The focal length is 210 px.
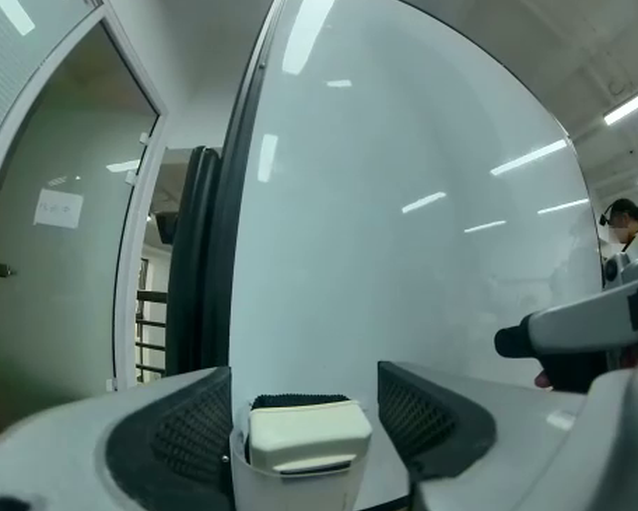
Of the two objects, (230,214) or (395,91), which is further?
(395,91)

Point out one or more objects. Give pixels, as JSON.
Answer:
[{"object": "cream eraser", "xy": [309, 436]}, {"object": "person", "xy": [621, 226]}]

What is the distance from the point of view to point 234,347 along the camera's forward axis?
125 millimetres

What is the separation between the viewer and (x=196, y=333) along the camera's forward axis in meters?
0.113

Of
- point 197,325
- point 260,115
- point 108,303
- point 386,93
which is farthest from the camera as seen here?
point 108,303

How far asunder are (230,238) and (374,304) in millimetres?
115

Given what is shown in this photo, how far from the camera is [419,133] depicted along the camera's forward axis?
202 mm

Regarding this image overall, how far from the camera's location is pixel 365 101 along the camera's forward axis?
0.190m

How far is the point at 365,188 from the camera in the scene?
17.1 cm

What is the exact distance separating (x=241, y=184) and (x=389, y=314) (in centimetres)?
14.9

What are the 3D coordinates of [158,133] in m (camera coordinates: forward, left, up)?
(1.190, 1.151, 0.923)

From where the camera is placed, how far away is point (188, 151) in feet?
4.514

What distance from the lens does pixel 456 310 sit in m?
0.180

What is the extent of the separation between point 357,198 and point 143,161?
170.2cm

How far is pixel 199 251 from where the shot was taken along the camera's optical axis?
0.398 feet

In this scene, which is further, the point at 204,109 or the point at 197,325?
the point at 204,109

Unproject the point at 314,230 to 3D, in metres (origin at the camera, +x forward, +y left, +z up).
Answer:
(0.153, 0.003, 0.018)

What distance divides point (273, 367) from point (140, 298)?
156.5 cm
